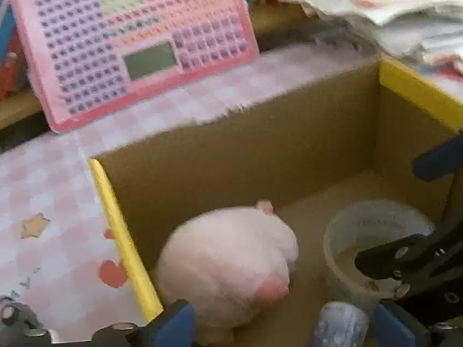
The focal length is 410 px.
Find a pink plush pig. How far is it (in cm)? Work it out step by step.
Pixel: (228, 261)
Edge pixels: (189, 220), (265, 310)
Size in the image = √((265 − 189)² + (310 − 220)²) = 118 px
True size ≈ 7.1 cm
Depth = focal length × true size ÷ size in the image = 410 × 7.1 ÷ 118 = 24.7 cm
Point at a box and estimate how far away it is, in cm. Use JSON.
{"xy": [321, 147], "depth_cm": 34.1}
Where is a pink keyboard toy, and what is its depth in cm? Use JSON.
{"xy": [120, 27], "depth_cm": 48.0}
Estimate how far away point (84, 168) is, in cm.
42.8
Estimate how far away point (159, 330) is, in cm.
10.7
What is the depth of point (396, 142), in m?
0.345
